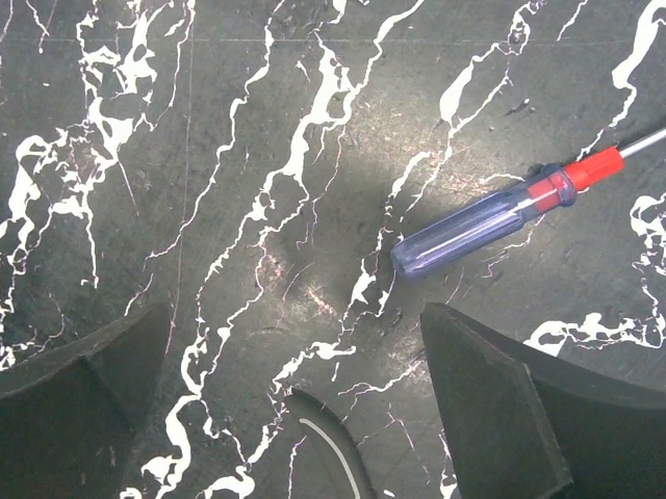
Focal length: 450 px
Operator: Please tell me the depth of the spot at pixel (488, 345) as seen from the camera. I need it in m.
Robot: 0.103 metres.
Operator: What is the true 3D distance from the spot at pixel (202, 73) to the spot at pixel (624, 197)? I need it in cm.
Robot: 20.8 centimetres.
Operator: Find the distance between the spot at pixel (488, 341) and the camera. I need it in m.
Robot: 0.105 metres.
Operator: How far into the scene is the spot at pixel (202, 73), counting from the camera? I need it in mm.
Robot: 224 millimetres.
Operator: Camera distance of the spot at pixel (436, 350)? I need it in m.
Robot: 0.137 metres.
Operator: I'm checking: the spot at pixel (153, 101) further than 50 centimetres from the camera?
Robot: No.
